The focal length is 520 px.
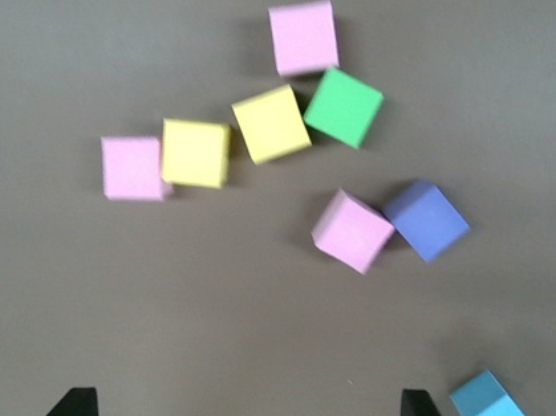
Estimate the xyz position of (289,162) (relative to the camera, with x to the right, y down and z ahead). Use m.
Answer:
(0.014, -0.052, 0.594)

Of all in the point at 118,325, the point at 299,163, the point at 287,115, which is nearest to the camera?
the point at 287,115

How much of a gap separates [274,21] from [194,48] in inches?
4.32

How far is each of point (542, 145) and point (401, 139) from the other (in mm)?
162

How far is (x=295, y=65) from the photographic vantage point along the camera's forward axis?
0.514 metres

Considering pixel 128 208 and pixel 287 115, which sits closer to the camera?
pixel 287 115

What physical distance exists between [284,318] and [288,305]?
0.018m

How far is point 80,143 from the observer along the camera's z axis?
0.592 meters

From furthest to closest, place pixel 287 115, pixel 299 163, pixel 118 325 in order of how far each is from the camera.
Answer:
pixel 118 325 > pixel 299 163 > pixel 287 115

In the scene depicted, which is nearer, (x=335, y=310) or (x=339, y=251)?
(x=339, y=251)

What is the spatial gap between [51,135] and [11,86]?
0.068m

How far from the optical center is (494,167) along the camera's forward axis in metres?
0.593

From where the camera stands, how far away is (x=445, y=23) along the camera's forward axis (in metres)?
0.563

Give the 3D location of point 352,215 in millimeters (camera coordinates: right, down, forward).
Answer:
(78, 8, 543)

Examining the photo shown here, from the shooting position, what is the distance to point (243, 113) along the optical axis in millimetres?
526

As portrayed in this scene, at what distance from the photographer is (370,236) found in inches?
21.55

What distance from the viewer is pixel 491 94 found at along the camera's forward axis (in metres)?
0.577

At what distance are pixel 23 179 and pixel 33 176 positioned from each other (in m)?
0.013

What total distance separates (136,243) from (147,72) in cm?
19.8

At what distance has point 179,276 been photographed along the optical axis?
0.621 metres

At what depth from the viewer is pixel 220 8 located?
1.848 feet

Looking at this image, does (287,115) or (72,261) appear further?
(72,261)

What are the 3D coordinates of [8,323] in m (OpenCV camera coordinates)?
(-0.336, 0.145, 0.635)
